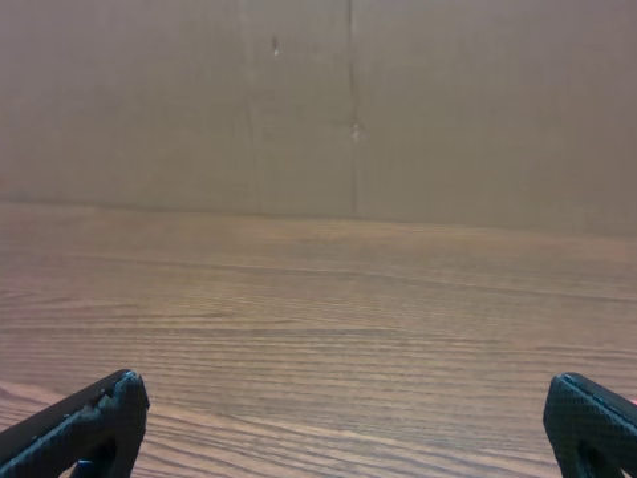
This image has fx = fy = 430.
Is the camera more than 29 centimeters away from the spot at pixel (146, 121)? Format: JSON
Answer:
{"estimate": true}
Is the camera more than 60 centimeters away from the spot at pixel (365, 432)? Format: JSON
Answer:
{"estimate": false}
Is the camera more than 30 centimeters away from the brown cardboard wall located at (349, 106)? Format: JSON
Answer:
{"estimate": true}
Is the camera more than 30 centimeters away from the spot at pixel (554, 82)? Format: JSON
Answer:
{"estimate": true}
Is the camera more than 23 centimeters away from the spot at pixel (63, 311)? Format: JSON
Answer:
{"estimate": true}
